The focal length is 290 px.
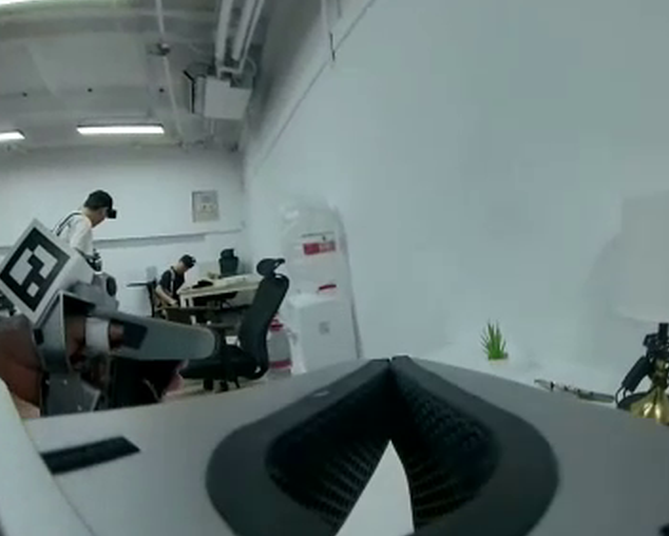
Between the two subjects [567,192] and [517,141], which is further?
[517,141]

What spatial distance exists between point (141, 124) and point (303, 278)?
153.26 inches

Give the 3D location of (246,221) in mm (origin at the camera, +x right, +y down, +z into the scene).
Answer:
(-1392, -698, 4484)

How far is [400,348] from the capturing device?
1.183 metres

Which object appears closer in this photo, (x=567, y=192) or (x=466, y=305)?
(x=567, y=192)

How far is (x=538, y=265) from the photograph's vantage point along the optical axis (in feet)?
1.894

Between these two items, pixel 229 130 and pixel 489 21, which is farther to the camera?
pixel 229 130

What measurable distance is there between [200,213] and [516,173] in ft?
15.087

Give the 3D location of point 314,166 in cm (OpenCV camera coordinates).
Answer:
(-14.5, -65.8, 181.9)

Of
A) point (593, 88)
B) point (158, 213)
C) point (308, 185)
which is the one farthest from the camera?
point (158, 213)

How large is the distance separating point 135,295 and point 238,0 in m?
4.164

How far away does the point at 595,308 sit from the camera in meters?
0.461

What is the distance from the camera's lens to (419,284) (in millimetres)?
1019

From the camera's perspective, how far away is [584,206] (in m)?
0.450

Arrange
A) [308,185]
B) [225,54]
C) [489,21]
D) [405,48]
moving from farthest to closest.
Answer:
[225,54] → [308,185] → [405,48] → [489,21]

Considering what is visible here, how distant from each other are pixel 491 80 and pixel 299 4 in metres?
2.346

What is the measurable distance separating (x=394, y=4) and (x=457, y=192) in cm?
91.5

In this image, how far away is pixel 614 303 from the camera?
42.1 cm

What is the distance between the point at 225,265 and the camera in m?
4.099

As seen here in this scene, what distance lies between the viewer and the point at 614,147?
36.2 cm

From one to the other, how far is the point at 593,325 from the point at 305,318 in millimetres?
1216

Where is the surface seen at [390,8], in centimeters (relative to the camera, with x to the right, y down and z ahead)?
(19.7, -111.4, 92.1)

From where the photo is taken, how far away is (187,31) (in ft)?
7.681
